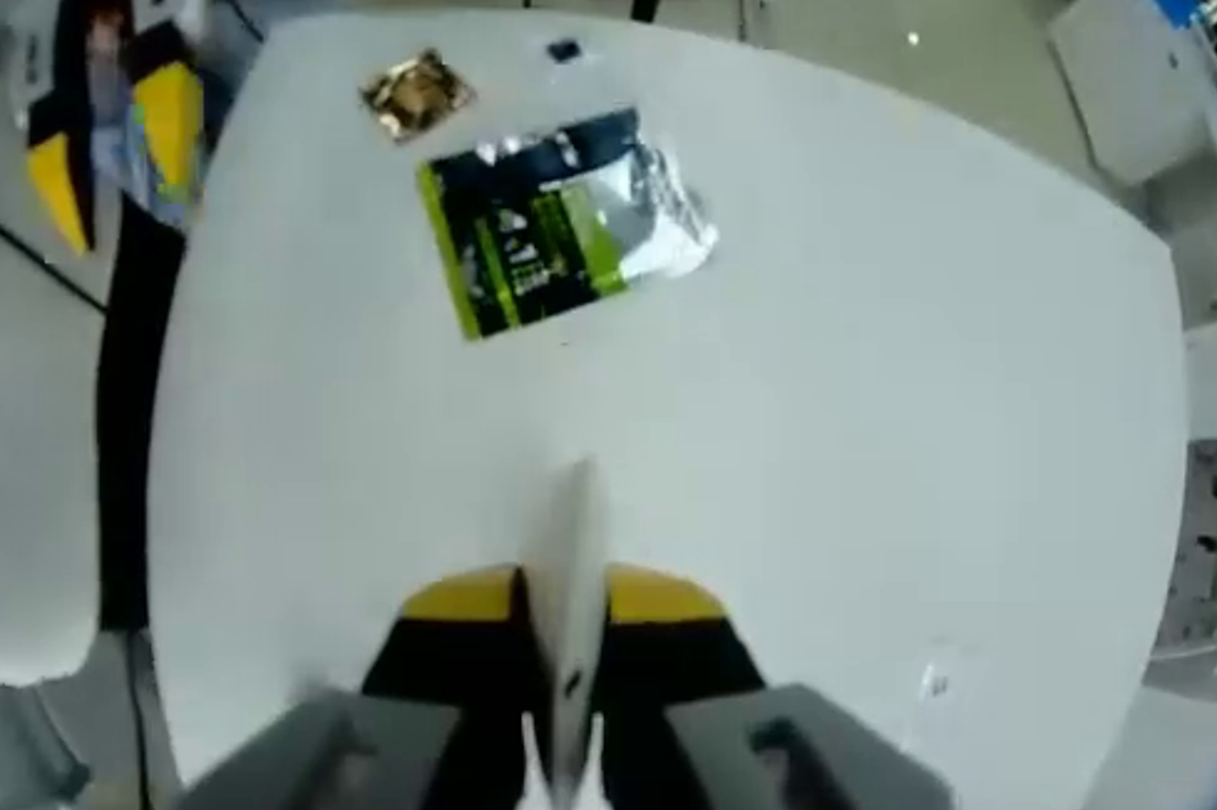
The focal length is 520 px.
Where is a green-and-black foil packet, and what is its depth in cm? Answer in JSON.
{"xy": [555, 222], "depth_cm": 29.9}
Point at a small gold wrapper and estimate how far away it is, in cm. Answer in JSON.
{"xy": [416, 95], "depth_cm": 31.1}
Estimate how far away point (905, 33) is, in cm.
125.1
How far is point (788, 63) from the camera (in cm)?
33.2
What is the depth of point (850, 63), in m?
1.205
